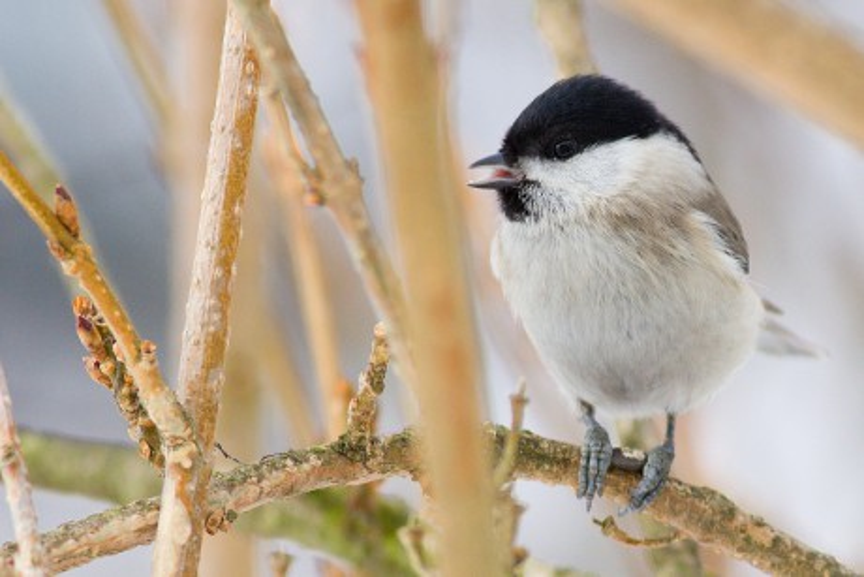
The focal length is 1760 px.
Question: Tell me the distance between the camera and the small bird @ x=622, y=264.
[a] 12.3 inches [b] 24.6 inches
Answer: [a] 12.3 inches

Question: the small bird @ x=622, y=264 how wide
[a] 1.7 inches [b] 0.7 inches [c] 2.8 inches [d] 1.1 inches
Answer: [a] 1.7 inches

